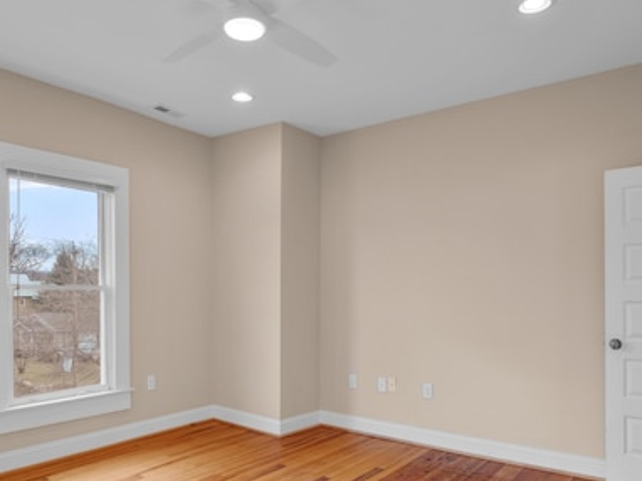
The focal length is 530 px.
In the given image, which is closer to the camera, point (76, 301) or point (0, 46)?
point (0, 46)

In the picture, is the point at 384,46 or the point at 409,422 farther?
the point at 409,422

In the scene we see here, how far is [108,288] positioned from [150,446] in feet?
4.51

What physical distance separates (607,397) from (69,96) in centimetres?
448

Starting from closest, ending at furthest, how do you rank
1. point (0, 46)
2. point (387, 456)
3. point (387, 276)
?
point (0, 46) → point (387, 456) → point (387, 276)

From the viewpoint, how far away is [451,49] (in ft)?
11.7

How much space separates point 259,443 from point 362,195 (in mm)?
2412

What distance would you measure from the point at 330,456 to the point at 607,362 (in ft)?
6.83

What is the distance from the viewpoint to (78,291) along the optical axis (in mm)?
4125

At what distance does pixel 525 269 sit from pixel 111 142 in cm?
347

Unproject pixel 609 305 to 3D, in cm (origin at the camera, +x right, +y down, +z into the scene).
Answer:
(191, 45, 366)

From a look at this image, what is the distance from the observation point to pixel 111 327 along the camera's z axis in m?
4.32

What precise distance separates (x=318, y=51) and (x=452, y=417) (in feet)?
9.92

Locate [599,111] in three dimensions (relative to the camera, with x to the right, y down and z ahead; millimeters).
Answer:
(1916, -867, 3967)

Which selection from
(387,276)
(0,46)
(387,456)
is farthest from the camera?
(387,276)

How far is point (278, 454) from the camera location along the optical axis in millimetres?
4033

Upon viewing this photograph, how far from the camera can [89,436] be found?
157 inches

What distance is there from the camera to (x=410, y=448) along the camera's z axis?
432 cm

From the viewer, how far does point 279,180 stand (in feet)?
16.0

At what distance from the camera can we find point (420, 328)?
456cm

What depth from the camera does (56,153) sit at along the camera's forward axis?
4001 mm

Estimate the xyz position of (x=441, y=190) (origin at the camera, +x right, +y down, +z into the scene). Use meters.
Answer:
(0.99, -0.39, 4.59)
